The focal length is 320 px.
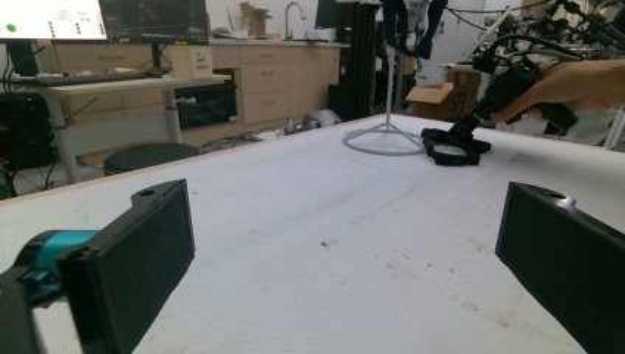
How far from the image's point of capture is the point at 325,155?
0.438m

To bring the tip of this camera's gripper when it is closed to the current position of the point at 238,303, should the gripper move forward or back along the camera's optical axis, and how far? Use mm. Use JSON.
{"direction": "forward", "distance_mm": 72}

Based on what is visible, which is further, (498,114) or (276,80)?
(276,80)

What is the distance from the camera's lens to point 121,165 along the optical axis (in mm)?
1034

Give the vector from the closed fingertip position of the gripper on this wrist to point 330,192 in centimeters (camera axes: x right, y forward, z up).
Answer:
(0.9, 21.6, -0.9)

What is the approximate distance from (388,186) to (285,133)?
2471 mm

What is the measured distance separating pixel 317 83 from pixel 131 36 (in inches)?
80.72

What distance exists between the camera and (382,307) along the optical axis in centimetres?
18.3

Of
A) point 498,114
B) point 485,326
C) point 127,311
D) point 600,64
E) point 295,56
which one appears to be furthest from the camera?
point 295,56

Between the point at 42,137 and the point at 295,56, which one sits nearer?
the point at 42,137

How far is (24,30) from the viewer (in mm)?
1241

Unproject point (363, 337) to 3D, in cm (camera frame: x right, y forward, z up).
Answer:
(2.6, 16.4, -8.2)

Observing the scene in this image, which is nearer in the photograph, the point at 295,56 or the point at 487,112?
the point at 487,112

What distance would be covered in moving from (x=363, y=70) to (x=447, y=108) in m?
0.795

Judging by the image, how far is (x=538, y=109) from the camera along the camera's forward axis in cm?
41.1

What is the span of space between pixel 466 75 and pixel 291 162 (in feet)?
7.267

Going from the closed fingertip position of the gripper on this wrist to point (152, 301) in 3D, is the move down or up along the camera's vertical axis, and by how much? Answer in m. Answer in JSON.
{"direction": "down", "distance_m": 0.021}

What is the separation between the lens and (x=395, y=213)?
0.288m

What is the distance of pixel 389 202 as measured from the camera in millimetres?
306

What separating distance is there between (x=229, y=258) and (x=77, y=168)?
1.712 meters

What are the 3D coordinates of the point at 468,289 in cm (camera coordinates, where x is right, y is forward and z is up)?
(9.6, 19.6, -7.0)

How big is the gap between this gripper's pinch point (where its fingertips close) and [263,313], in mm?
101

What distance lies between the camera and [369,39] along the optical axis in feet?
8.437

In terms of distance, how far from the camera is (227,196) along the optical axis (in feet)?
1.042

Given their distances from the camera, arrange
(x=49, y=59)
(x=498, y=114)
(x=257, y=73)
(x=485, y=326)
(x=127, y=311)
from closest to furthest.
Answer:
(x=127, y=311), (x=485, y=326), (x=498, y=114), (x=49, y=59), (x=257, y=73)

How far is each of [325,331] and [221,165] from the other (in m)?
0.275

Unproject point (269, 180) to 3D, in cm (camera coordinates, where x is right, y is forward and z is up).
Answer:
(-4.9, 35.6, -0.4)
